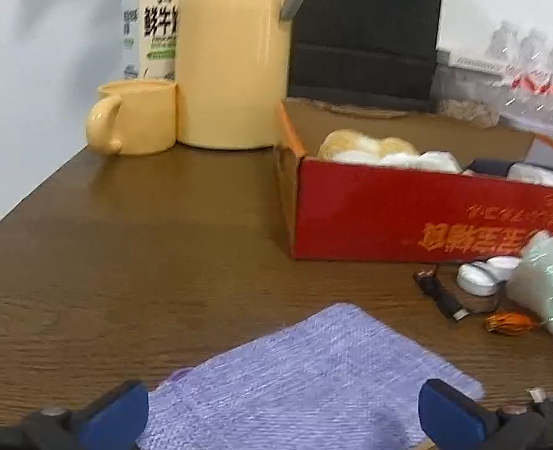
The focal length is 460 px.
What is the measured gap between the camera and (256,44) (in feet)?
1.632

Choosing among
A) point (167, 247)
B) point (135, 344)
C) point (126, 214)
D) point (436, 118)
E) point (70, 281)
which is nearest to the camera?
point (135, 344)

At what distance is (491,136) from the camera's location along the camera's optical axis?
0.507 meters

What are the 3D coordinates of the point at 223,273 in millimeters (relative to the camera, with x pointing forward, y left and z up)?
(294, 34, -30)

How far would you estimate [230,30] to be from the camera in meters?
0.485

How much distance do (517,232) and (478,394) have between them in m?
0.155

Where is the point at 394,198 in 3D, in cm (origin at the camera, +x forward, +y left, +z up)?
(28.9, -7.5, 1.8)

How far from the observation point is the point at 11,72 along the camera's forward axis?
736 millimetres

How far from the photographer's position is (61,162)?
0.811 m

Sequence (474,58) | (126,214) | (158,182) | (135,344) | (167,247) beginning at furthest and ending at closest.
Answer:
(474,58) → (158,182) → (126,214) → (167,247) → (135,344)

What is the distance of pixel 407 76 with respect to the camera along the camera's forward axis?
0.643m

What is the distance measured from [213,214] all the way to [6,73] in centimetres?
64.9

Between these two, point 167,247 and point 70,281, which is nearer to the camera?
point 70,281

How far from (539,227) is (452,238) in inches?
2.94

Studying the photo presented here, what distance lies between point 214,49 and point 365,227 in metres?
0.307

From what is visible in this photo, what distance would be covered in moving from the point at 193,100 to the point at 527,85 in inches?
22.43

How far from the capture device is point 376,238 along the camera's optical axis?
304 millimetres

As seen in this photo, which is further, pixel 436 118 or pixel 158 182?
pixel 436 118

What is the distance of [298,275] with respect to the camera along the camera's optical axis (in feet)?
0.965

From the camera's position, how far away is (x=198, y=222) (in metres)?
0.360

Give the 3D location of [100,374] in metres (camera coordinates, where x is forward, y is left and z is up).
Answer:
(0.202, 0.085, -0.070)

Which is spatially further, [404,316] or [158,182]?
[158,182]

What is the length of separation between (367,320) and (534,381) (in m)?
0.100
